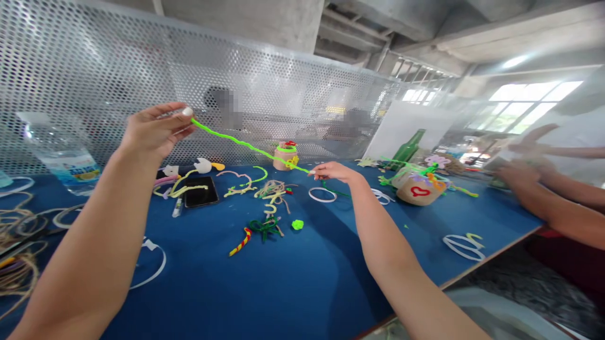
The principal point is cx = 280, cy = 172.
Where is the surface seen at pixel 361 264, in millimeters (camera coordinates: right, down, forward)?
(145, 218, 267)

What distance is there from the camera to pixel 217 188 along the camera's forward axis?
45.1cm

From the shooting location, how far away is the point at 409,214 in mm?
427

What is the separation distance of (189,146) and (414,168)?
0.885 meters

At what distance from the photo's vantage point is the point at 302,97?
2382 millimetres

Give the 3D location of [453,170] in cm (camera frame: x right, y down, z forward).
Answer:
(102.2, -1.6, 88.4)

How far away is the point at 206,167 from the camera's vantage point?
0.532m

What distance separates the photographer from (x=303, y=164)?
0.733 meters

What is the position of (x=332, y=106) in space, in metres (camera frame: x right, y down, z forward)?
(0.858, -1.461, 2.514)

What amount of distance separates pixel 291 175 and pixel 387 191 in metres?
0.365

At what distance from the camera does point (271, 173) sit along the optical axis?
23.25 inches

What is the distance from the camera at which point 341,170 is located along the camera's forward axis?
38.9 centimetres

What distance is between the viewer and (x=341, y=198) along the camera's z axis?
0.467 m

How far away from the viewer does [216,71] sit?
2.464 metres

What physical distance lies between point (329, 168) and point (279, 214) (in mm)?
209

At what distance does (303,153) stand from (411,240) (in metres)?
0.681

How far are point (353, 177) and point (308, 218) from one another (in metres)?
0.171

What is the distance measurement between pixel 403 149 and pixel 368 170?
0.664ft
